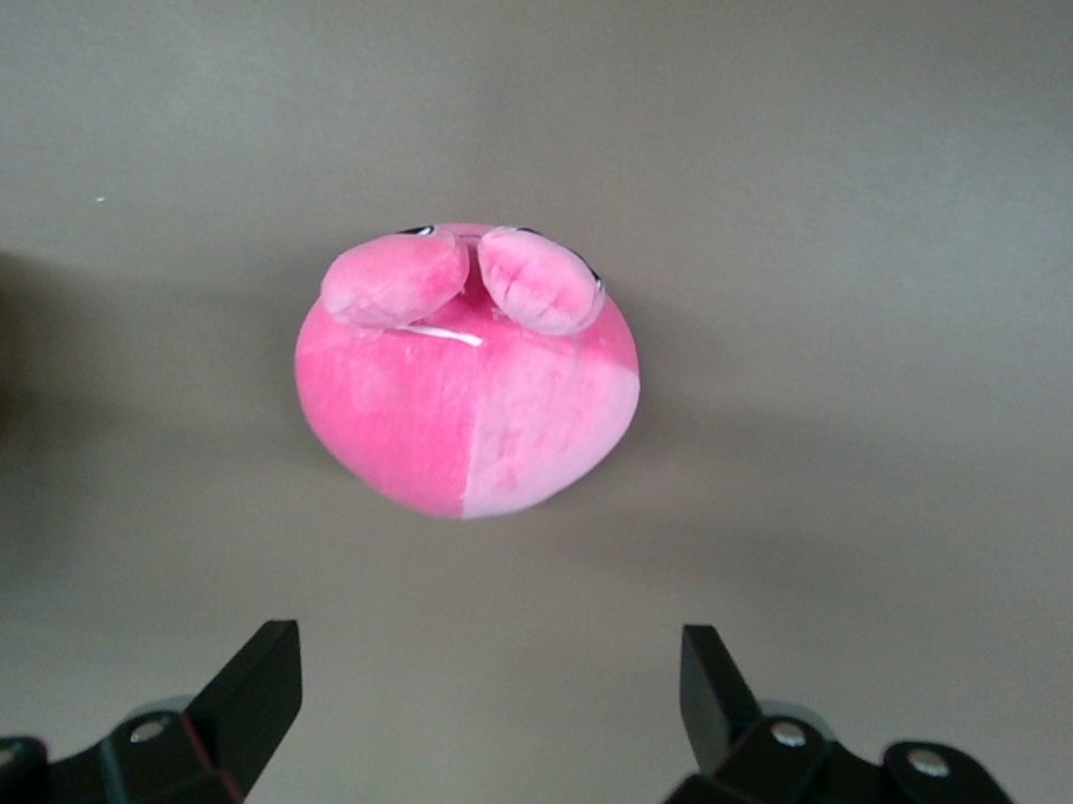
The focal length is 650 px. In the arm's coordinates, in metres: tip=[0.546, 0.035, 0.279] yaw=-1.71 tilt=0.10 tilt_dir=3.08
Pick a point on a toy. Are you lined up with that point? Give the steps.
Toy: pixel (466, 377)
Spot straight below the gripper: (512, 459)
Offset right in the picture ~ -0.018 m
Offset up in the picture ~ 0.044 m
Picture right, in the arm's axes = (cos(yaw), sin(yaw)) = (cos(-1.71), sin(-1.71)) = (-0.139, -0.990)
Picture up, in the arm's axes = (-sin(yaw), cos(yaw)) = (0.990, -0.139)
Move = offset right * picture right + offset up * picture up = -0.018 * (-0.139, -0.990) + 0.044 * (0.990, -0.139) = (0.046, 0.012) m
Goal = tip + move = (0.546, 0.035) + (0.046, 0.012) = (0.592, 0.047) m
Distance to move = sqrt(0.046**2 + 0.012**2) = 0.048 m
Lined up (within 0.02 m)? 0.048 >= 0.02, so no
